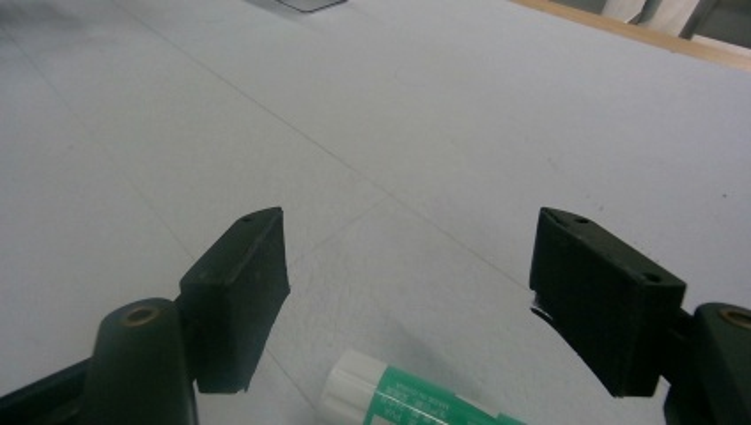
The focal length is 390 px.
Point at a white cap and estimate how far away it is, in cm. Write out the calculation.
Location: (358, 370)
Endpoints: (328, 381), (371, 399)
Size in the image = √((371 - 328)² + (399 - 381)²) = 47 px
Physical size ≈ 1.3 cm
Distance from the camera = focal length · physical size / size in the image = 390 · 1.3 / 47 = 10.8 cm
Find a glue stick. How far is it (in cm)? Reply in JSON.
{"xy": [374, 394], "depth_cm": 11.1}
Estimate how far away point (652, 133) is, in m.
0.247
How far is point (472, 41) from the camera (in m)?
0.335
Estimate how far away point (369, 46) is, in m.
0.322
